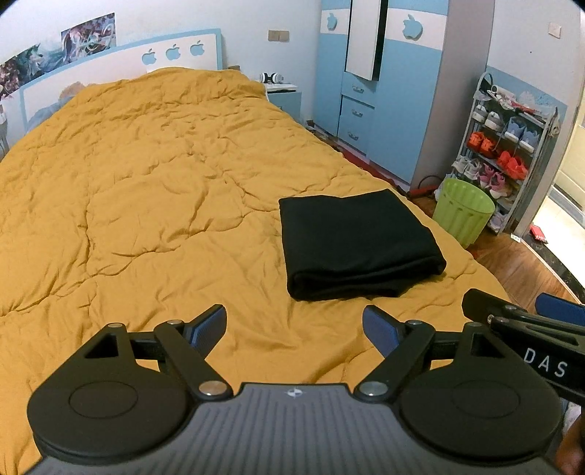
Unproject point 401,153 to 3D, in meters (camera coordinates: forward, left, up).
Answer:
(1.536, -0.658, 0.553)

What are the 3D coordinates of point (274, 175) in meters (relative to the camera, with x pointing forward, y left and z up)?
(0.605, 0.040, 0.153)

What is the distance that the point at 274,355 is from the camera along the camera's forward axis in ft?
0.884

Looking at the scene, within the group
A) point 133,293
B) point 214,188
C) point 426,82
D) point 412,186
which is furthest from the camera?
point 412,186

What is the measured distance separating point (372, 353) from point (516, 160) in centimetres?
152.2

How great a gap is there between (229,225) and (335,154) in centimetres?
40.7

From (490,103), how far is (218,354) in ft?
5.686

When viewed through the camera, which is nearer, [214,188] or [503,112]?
[214,188]

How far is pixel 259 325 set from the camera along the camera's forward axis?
299 mm

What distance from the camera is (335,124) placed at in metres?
2.051

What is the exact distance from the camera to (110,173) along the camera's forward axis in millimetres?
638

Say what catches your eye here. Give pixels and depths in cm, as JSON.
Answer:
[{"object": "black pants", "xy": [357, 241], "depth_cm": 34.1}, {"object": "mustard quilt", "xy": [146, 183], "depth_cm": 58.1}]

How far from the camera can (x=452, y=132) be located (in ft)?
4.634

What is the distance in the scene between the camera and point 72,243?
1.390 feet

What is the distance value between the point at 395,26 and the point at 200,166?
1396 mm

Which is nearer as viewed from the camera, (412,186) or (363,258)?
(363,258)

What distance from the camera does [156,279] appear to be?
367 mm

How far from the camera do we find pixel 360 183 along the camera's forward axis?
1.930 ft
